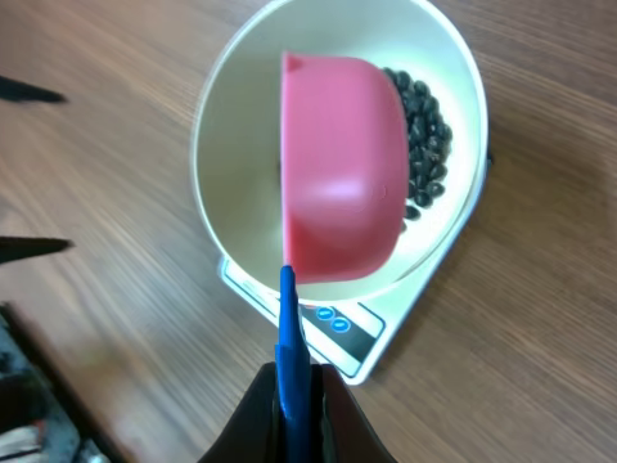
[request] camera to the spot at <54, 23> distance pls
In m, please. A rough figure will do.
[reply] around 0.50 m
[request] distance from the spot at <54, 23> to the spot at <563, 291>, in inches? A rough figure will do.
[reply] around 24 in
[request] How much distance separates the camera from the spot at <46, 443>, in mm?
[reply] around 457 mm
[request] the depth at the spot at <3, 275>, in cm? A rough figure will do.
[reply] around 57 cm
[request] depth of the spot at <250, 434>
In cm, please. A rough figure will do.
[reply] around 6 cm
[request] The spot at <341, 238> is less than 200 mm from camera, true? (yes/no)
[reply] yes
